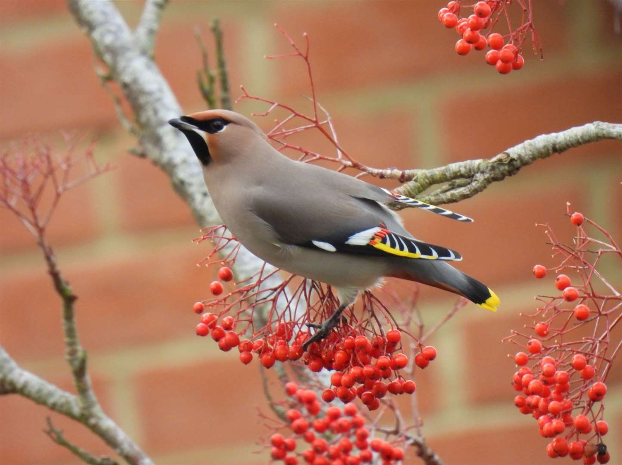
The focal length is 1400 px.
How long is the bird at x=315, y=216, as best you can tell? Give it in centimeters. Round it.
Roughly 19cm.
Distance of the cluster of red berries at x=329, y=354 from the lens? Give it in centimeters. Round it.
Maybe 66cm.
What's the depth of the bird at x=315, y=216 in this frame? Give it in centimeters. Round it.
The bird at x=315, y=216 sits about 71cm away.
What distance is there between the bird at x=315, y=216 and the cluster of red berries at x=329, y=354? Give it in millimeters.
83mm or so.
